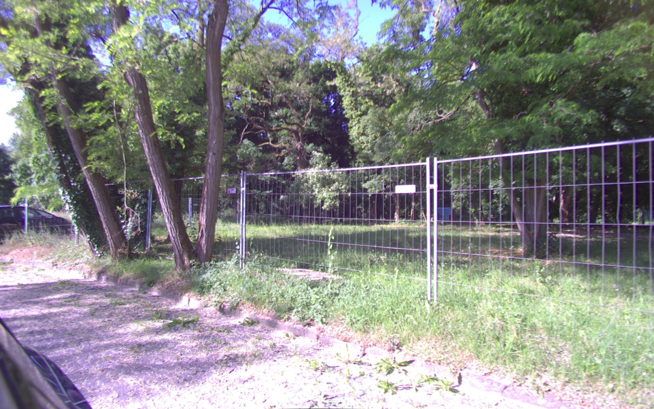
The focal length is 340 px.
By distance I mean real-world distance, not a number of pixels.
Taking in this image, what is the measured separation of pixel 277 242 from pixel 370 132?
13.3 metres

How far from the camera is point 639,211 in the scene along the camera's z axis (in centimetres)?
1899

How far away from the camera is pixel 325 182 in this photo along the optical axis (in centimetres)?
2678

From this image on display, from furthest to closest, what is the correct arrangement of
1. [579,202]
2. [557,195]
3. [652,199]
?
[557,195]
[579,202]
[652,199]

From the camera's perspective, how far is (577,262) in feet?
24.6

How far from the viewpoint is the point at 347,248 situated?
421 inches

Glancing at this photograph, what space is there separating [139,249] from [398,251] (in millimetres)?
6721

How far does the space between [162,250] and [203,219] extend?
141 inches

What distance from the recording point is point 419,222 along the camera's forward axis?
25.7 m

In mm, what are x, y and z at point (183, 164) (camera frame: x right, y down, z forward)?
(-4194, -1139, 10263)

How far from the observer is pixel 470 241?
1336 centimetres

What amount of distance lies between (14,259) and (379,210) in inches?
986

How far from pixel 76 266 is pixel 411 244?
355 inches

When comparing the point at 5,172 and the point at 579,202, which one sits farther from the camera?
the point at 5,172

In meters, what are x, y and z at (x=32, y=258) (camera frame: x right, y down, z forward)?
(-8.02, 1.47, 9.42)

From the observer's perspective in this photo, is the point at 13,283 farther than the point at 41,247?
No

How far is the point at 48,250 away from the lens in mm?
9198

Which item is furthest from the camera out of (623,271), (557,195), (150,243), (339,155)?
(339,155)

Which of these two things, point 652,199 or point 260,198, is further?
point 260,198

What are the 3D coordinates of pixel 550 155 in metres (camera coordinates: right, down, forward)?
(4.93, -1.00, 7.34)

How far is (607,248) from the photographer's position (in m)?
9.78

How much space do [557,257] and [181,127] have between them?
1048cm

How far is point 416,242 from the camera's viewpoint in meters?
12.3
